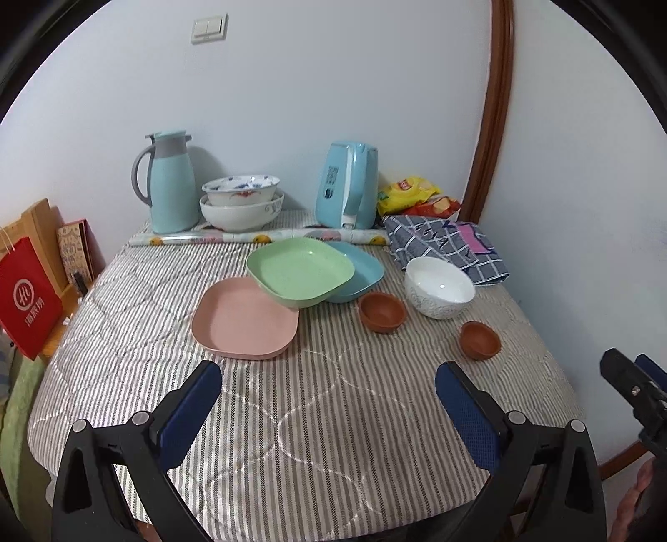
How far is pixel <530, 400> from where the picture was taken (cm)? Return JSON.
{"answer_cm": 27.5}

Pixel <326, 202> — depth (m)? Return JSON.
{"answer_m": 0.552}

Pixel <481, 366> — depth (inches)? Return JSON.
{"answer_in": 12.8}

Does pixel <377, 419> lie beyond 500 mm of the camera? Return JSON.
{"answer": false}

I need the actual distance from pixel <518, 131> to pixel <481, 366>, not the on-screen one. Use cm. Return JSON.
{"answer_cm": 64.9}

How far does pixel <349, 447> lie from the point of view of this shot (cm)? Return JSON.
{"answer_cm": 23.1}

